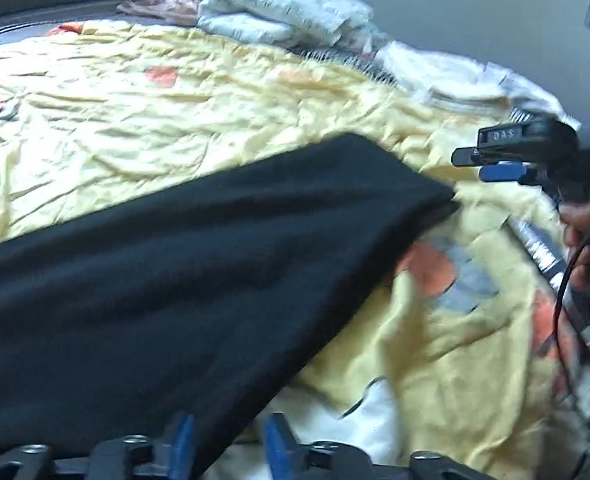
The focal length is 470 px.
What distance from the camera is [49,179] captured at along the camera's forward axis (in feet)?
1.035

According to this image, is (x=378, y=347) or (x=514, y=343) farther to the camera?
(x=514, y=343)

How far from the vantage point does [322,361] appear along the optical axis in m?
0.224

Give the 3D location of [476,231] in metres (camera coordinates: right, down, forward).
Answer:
(0.158, -0.012, 0.382)

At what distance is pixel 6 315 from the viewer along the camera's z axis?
189mm

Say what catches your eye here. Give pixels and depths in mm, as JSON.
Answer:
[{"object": "yellow flowered bedspread", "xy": [132, 101], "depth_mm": 475}]

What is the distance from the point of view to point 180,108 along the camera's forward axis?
0.479m

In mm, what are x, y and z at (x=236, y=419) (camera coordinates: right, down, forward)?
(-23, 72, 176)

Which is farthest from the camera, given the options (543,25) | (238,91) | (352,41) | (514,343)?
(543,25)

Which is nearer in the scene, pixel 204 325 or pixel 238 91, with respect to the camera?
pixel 204 325

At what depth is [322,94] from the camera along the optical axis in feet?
1.920

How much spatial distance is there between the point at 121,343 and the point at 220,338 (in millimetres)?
46

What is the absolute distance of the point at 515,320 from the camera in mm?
287

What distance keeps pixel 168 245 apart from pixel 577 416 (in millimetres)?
290

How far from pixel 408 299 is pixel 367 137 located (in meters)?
0.259

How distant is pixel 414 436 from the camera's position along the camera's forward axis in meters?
0.191

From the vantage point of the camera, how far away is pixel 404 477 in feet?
0.284

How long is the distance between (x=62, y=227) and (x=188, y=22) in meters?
1.078
